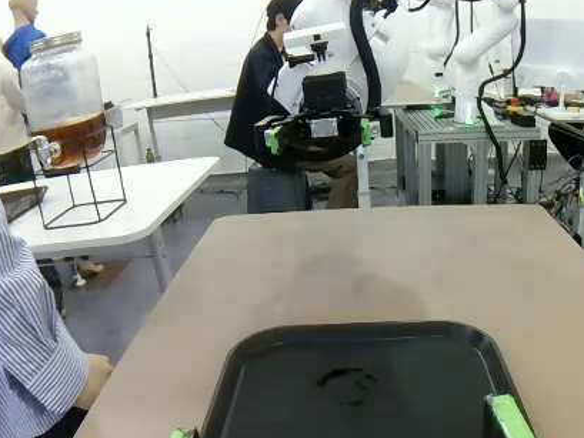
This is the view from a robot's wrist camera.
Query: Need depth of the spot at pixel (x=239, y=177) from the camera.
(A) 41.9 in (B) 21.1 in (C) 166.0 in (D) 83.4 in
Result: (C) 166.0 in
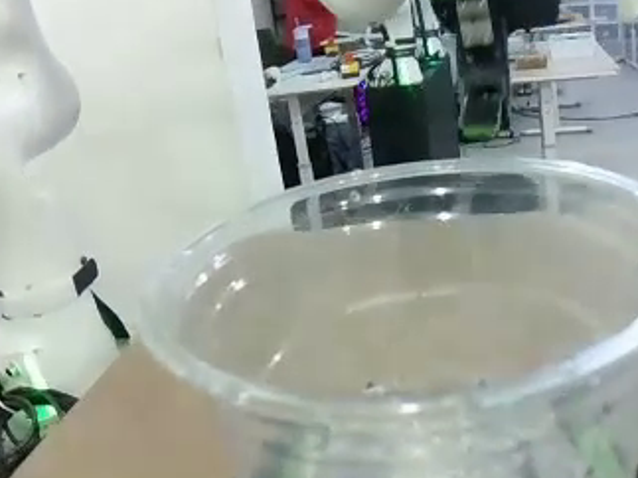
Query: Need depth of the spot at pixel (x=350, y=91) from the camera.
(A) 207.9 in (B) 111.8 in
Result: (B) 111.8 in
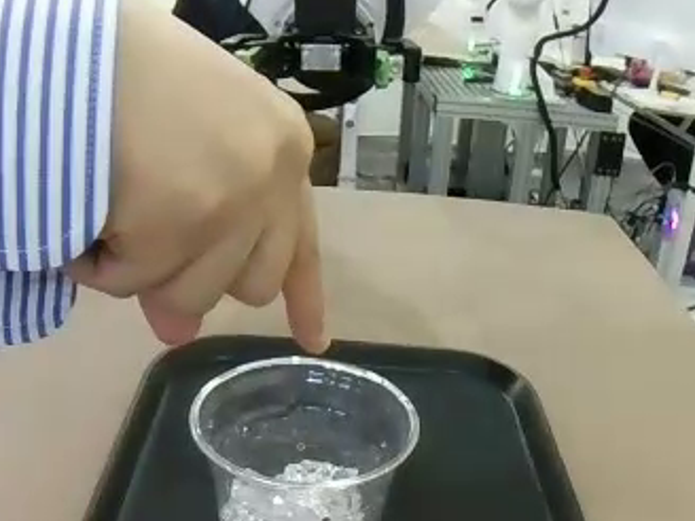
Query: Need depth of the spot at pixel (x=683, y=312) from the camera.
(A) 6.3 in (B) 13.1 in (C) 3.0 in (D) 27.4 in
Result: (D) 27.4 in
